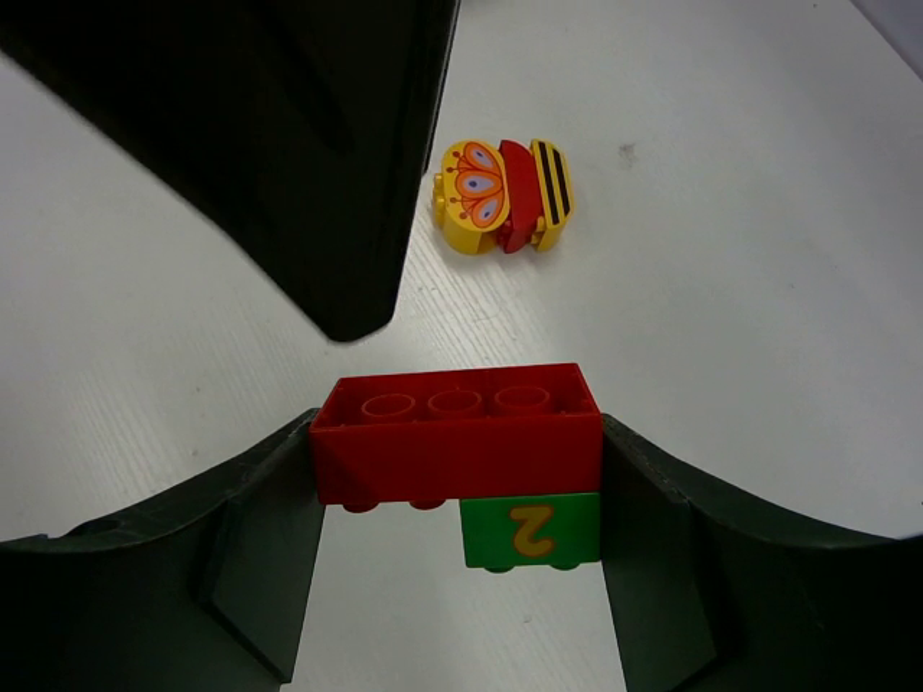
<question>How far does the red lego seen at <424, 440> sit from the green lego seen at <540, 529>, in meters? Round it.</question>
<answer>0.03 m</answer>
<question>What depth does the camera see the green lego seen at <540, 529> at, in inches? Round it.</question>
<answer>5 in</answer>
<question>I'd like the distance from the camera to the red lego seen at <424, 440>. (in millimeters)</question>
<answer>122 mm</answer>
